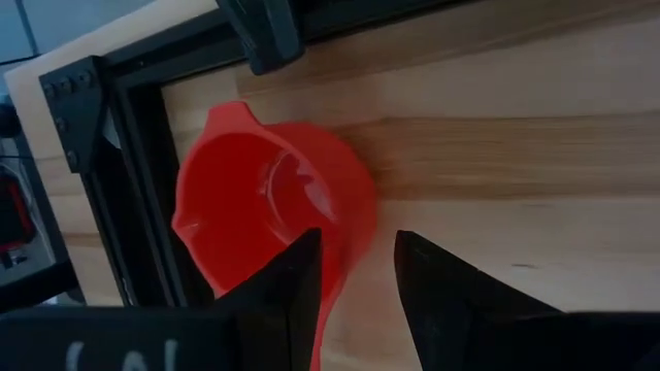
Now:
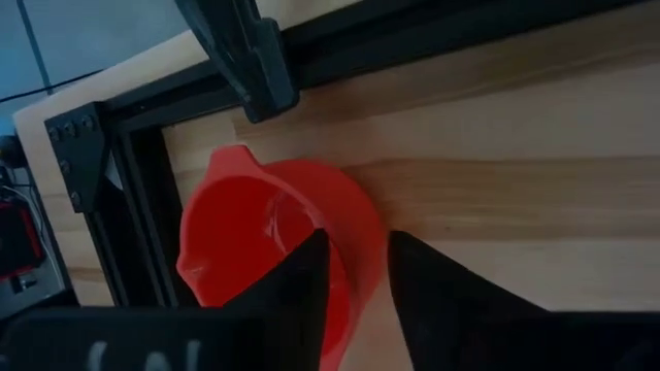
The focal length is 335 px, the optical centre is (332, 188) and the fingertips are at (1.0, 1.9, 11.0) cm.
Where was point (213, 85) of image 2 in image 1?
[217, 37]
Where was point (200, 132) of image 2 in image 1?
[200, 90]
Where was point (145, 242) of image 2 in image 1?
[143, 203]
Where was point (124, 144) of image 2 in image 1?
[122, 102]
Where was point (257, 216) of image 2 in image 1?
[256, 174]
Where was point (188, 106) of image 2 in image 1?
[190, 59]
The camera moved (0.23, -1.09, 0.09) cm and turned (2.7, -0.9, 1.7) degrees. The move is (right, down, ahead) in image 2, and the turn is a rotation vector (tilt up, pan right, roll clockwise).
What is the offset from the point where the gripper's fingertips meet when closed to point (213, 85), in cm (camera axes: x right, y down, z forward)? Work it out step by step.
Same point in image 1: (217, 37)
Lens distortion: small
Corrected for the turn = (217, 37) rotated by (-2.7, 0.9, -1.7) degrees = (221, 60)
Disparity in y = 60 - 85 = -25 px
Pixels from centre = 60 - 188 = -128 px
Depth = (focal length × move down - pixels from centre × move ahead) / disparity = (335 × (-1.09) - (-128) × 0.09) / (-25) = (-365.15 - (-11.52)) / (-25) = -353.63 / (-25) = 14.1 cm
Right of the camera = (x - centre x) × depth / focal length = (213 - 332) × 14.1 / 335 = -5.0 cm
Down from the camera = (y - centre y) × depth / focal length = (85 - 188) × 14.1 / 335 = -4.3 cm
Offset = (right, down, depth) - fingertips = (-5.0, -4.3, 14.1) - (1.0, 1.9, 11.0) = (-6.0, -6.2, 3.1) cm
Between the fingers? no
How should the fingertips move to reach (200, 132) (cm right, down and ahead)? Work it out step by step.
Same point in image 1: (200, 90)
Lens distortion: small
Corrected for the turn = (200, 90) rotated by (-2.7, 0.9, -1.7) degrees = (205, 111)
Disparity in y = 111 - 132 = -21 px
Pixels from centre = 111 - 188 = -77 px
Depth = (focal length × move down - pixels from centre × move ahead) / disparity = (335 × (-1.09) - (-77) × 0.09) / (-21) = (-365.15 - (-6.93)) / (-21) = -358.22 / (-21) = 17.1 cm
Right of the camera = (x - centre x) × depth / focal length = (200 - 332) × 17.1 / 335 = -6.7 cm
Down from the camera = (y - centre y) × depth / focal length = (132 - 188) × 17.1 / 335 = -2.9 cm
Offset = (right, down, depth) - fingertips = (-6.7, -2.9, 17.1) - (1.0, 1.9, 11.0) = (-7.7, -4.8, 6.1) cm
Between the fingers? no
